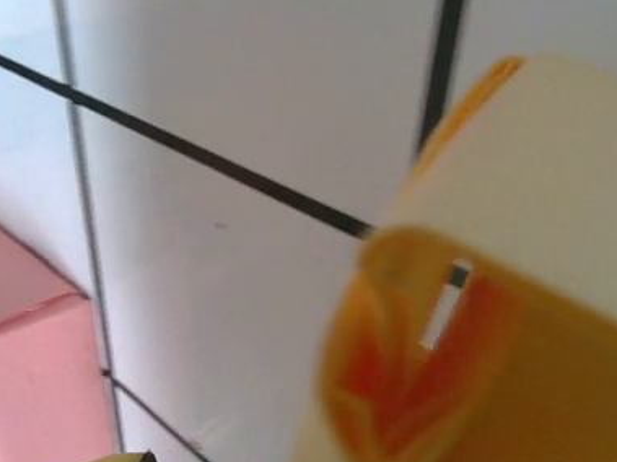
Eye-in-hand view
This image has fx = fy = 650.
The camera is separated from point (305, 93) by 4 inches.
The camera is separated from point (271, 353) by 6 inches.
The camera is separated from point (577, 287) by 3 inches.
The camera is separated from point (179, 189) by 6 inches.
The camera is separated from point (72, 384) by 8 inches.
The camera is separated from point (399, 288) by 3 inches.
